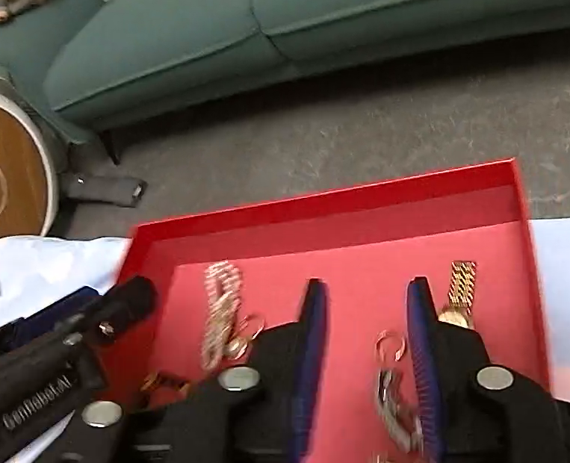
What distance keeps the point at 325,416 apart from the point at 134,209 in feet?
3.429

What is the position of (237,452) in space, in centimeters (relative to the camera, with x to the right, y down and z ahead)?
(-0.9, 3.6, 6.8)

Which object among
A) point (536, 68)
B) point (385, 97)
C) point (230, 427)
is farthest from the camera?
point (385, 97)

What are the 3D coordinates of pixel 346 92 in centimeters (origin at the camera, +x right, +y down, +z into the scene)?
(13.8, -31.9, 101.9)

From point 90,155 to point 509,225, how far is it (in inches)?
60.29

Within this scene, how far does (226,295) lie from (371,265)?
0.088m

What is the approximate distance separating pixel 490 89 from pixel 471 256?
0.721m

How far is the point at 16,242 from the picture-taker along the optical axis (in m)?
0.521

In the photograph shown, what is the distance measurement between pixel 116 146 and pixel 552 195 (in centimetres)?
126.8

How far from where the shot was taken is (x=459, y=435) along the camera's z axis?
0.065 m

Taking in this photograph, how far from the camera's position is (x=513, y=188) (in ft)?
0.651

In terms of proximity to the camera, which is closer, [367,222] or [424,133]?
[367,222]

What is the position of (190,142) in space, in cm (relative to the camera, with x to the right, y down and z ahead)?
(-26.3, -23.6, 122.3)

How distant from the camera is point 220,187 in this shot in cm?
104.1

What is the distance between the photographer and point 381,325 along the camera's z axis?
230mm

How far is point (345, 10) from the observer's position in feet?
2.093

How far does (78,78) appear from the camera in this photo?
0.987 m

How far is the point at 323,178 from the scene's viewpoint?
894mm

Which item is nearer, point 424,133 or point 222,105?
point 424,133

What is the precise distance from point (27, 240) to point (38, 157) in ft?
2.504

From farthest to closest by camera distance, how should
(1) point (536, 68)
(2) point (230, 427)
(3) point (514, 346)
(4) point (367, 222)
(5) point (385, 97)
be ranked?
(5) point (385, 97) → (1) point (536, 68) → (4) point (367, 222) → (3) point (514, 346) → (2) point (230, 427)

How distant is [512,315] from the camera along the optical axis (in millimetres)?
196
